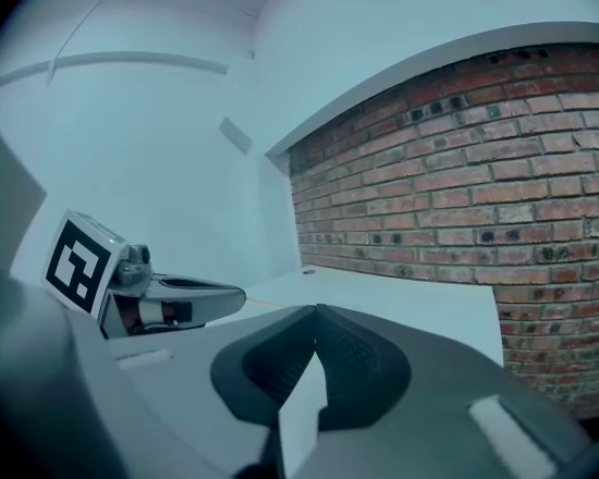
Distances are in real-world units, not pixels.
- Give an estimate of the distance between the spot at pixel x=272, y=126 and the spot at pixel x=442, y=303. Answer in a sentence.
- In the real scene, the spot at pixel x=272, y=126 and the spot at pixel x=442, y=303 are separated by 100.7 centimeters, point to point.
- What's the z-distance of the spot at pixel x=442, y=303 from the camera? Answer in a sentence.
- Relative to the camera, the spot at pixel x=442, y=303 sits at a depth of 32.2 centimeters.
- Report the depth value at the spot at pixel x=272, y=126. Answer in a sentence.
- In camera coordinates, the spot at pixel x=272, y=126 has a depth of 74.7 centimeters.
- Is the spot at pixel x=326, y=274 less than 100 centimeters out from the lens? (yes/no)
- yes
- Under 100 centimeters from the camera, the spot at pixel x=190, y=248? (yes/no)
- yes
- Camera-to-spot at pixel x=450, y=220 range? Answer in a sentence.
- The z-distance from the camera to the spot at pixel x=450, y=220 is 36.9 centimeters.
